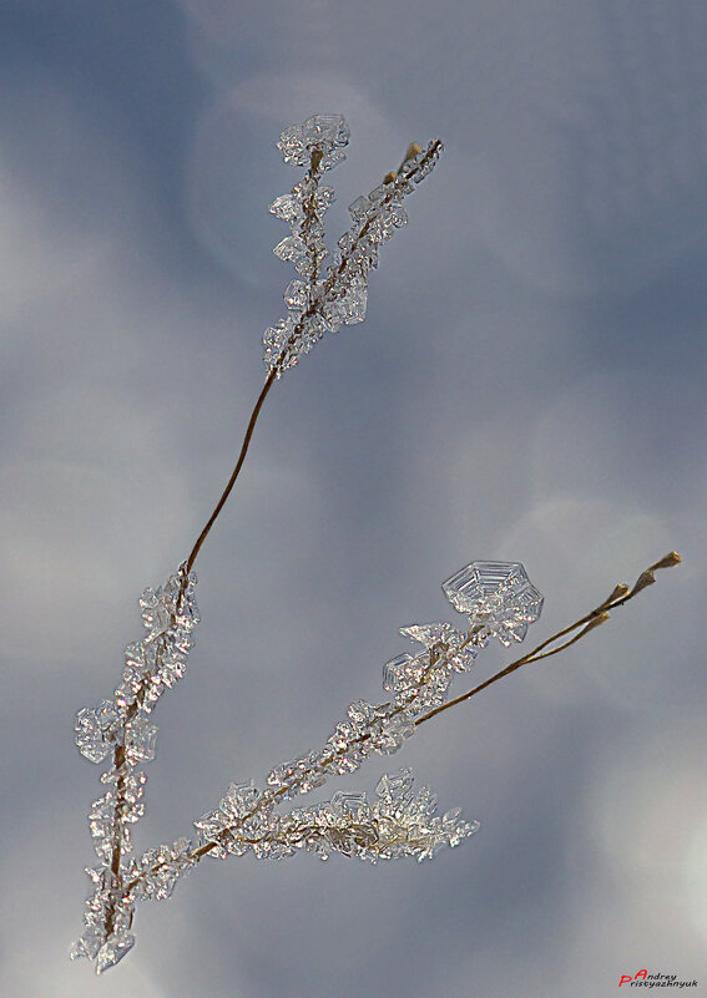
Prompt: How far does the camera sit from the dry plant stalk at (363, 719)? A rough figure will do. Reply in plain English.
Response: The dry plant stalk at (363, 719) has a depth from the camera of 6 centimeters.

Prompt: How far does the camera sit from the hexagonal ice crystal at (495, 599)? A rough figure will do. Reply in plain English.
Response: The hexagonal ice crystal at (495, 599) has a depth from the camera of 6 centimeters.

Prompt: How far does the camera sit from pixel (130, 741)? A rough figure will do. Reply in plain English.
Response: Pixel (130, 741) has a depth from the camera of 6 centimeters.

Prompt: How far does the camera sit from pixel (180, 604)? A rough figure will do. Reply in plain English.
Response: Pixel (180, 604) has a depth from the camera of 6 centimeters.

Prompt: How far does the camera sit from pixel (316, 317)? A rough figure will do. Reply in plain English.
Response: Pixel (316, 317) has a depth from the camera of 6 centimeters.

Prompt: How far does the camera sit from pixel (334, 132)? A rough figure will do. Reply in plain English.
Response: Pixel (334, 132) has a depth from the camera of 5 centimeters.

